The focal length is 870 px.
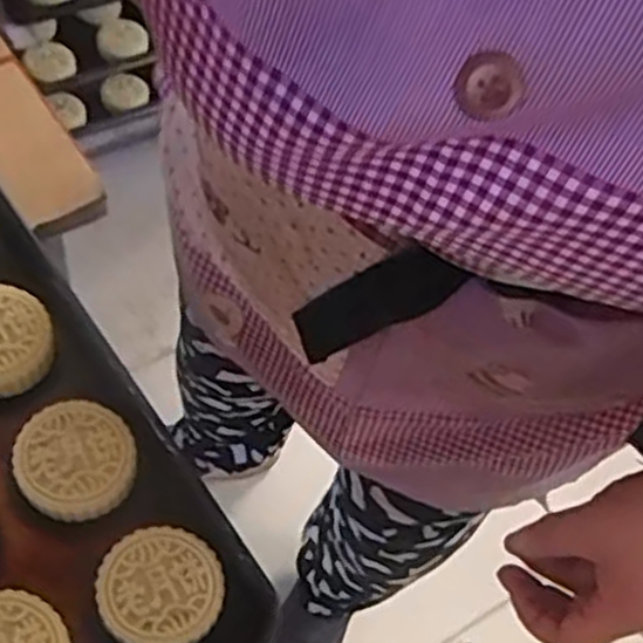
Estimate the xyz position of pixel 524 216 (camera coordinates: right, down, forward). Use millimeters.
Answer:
(57, -28, 261)

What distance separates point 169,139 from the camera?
0.561 metres

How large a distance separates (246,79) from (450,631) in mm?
1080

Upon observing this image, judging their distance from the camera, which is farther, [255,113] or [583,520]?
[583,520]

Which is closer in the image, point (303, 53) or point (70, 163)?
point (303, 53)

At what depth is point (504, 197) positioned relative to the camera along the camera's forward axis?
26.1 cm

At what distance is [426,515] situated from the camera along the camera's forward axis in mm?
740

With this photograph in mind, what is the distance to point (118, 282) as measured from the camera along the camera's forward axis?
147.0cm

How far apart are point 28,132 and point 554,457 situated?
1.929ft

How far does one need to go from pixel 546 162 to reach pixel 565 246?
31 millimetres

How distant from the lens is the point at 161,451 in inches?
20.36

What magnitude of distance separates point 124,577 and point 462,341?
0.225 meters

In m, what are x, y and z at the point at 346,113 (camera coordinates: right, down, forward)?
(0.006, -0.054, 0.246)

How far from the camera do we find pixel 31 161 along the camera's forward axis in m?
0.858

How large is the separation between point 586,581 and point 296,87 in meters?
0.345

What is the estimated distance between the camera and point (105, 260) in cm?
147.6

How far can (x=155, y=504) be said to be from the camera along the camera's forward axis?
1.650 feet

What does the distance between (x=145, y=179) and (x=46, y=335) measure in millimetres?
991

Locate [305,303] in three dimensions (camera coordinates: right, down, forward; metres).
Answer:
(-0.010, -0.008, 0.487)

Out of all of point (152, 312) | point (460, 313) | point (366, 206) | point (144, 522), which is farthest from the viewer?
point (152, 312)

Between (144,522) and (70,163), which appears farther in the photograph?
(70,163)

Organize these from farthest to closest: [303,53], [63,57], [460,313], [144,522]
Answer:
1. [63,57]
2. [144,522]
3. [460,313]
4. [303,53]

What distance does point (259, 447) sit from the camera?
1.117 metres
